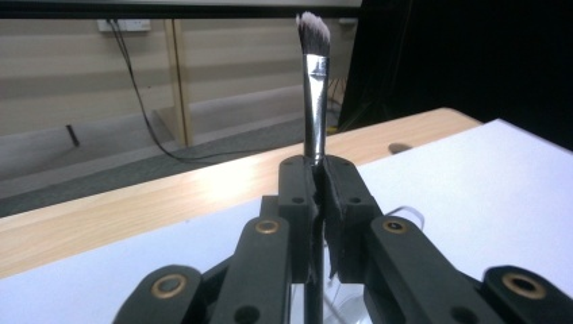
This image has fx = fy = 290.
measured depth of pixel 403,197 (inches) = 13.8
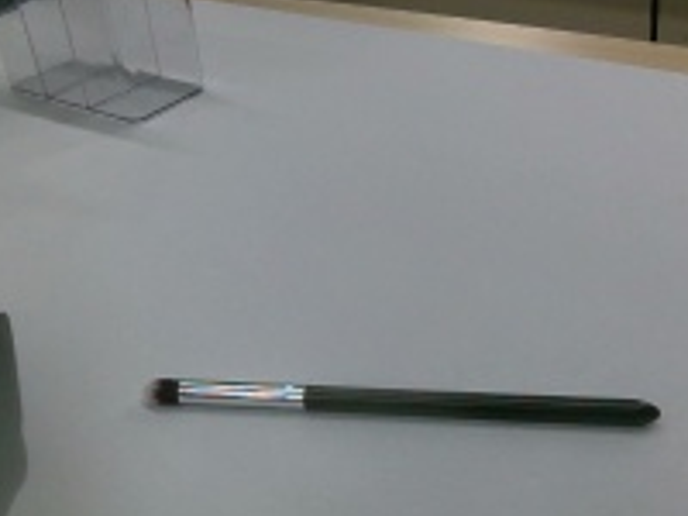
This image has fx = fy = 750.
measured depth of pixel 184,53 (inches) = 17.1
